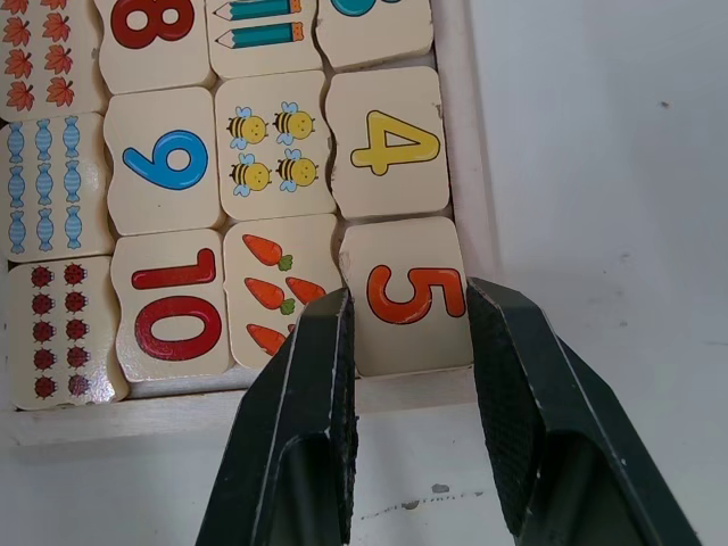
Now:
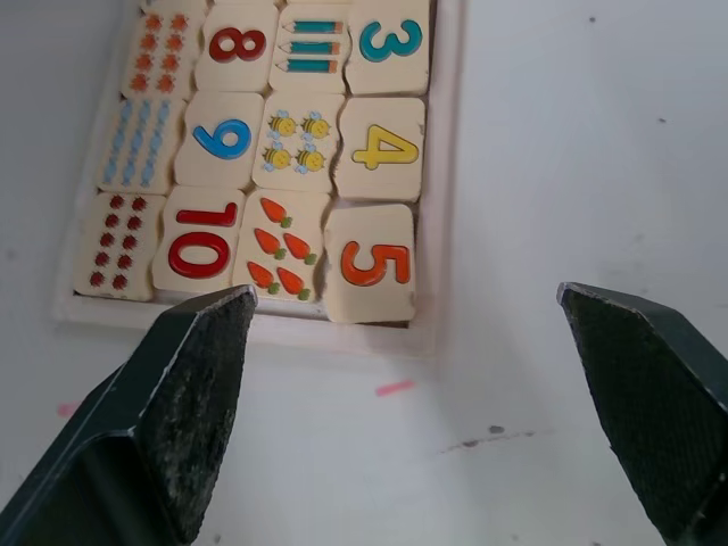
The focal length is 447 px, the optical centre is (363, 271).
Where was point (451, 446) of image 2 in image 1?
[387, 507]
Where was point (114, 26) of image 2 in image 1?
out of view
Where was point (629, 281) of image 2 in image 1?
[608, 312]
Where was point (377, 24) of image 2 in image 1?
out of view
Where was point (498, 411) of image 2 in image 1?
[443, 466]
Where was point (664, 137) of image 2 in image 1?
[668, 124]
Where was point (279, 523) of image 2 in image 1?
out of view
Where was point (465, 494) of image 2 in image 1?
out of view
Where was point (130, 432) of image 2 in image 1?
on the gripper
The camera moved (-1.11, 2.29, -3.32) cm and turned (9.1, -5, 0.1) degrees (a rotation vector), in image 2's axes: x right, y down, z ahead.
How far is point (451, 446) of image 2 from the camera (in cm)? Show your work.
In image 1: (387, 507)
Lens distortion: small
Without the rotation = (387, 507) rotated by (-9.1, 5, -0.1) degrees = (432, 610)
Shift in y = 610 - 446 = 164 px
Pixels from centre = 610 - 271 = 339 px
Depth = (focal length * move down - pixels from centre * move ahead) / shift = (447 * 2.29 - 339 * (-3.32)) / 164 = (1023.63 - (-1125.48)) / 164 = 2149.11 / 164 = 13.1 cm
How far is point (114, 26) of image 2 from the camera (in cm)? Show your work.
In image 1: out of view, so can't triangulate
Estimated depth ~ 17.5 cm
